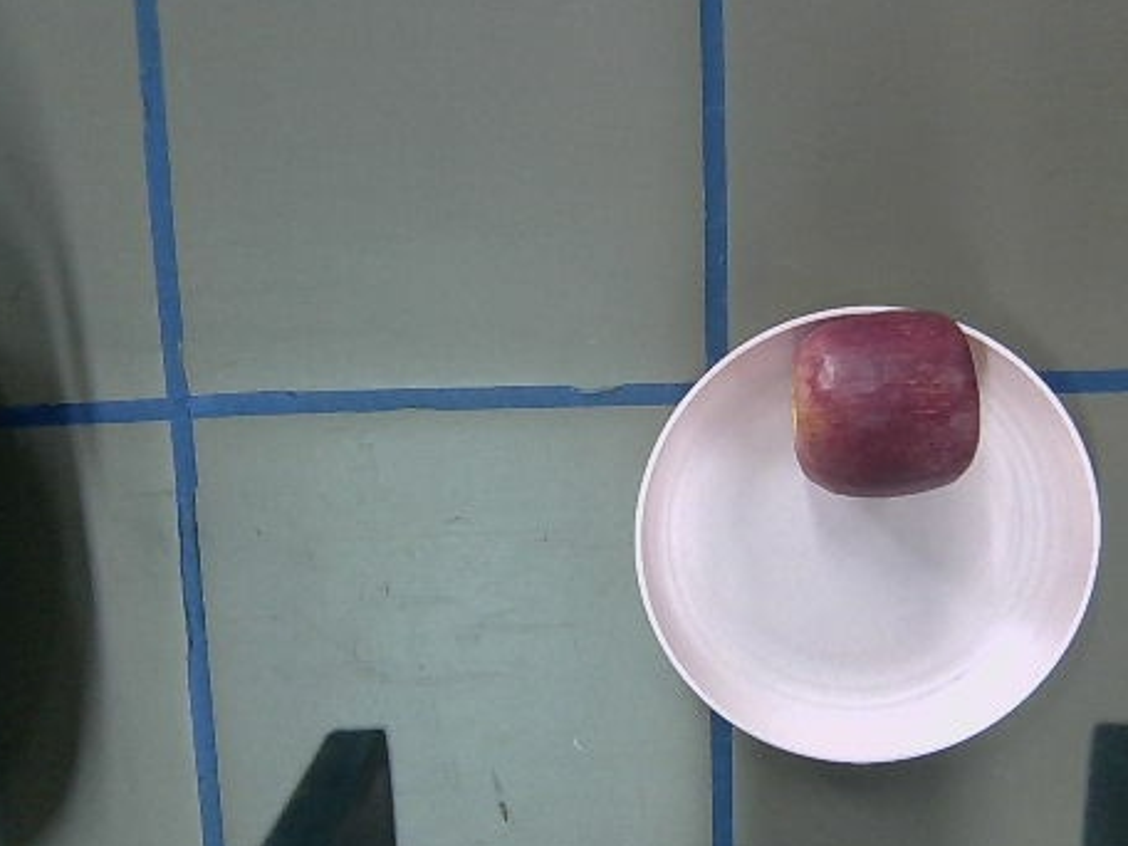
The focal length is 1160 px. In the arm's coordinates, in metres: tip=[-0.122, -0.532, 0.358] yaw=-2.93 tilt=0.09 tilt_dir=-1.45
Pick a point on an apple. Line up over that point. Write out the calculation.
Apple: pixel (884, 382)
Going straight down, the gripper lands at: (693, 475)
Offset right in the image ≈ 0.071 m
Offset up in the image ≈ 0.041 m
Image right, in the arm's axes = (cos(yaw), sin(yaw)) = (cos(-2.93), sin(-2.93)) = (-0.978, -0.210)
Image up, in the arm's axes = (-sin(yaw), cos(yaw)) = (0.210, -0.978)
Move = offset right × image right + offset up × image up = 0.071 × (-0.978, -0.210) + 0.041 × (0.210, -0.978) = (-0.061, -0.055) m
Goal = tip + move = (-0.122, -0.532) + (-0.061, -0.055) = (-0.183, -0.587) m
Distance to move = √((-0.061)² + (-0.055)²) = 0.082 m
Lined up before moving (within 0.02 m)? 0.082 ≥ 0.02, so no
